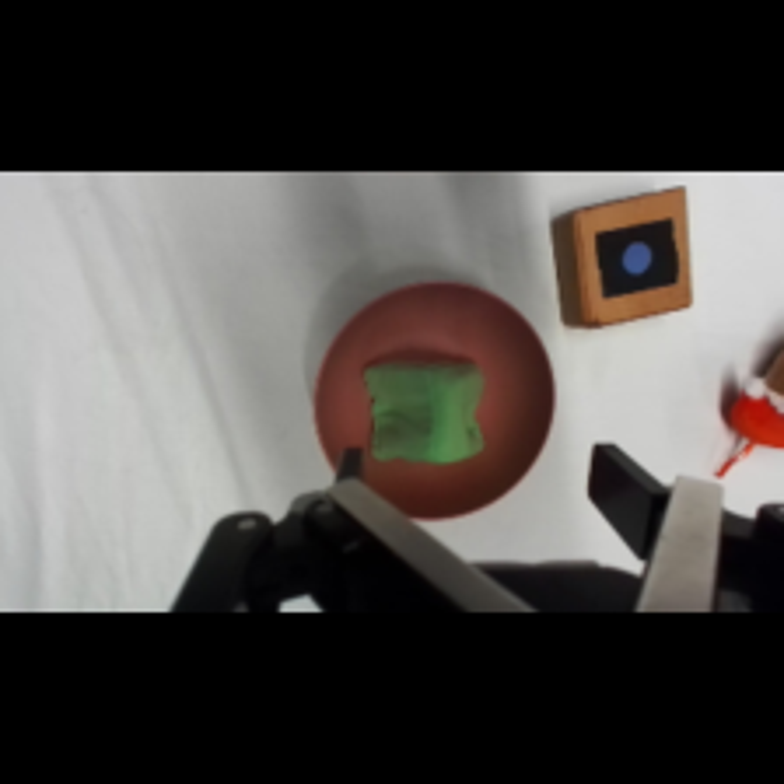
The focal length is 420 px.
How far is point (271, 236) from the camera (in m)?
0.326
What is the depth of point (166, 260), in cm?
32.3
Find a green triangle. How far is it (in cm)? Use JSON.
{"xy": [425, 407], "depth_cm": 32.2}
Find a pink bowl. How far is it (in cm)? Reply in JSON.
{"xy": [526, 376], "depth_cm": 32.6}
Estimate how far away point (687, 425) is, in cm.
38.7
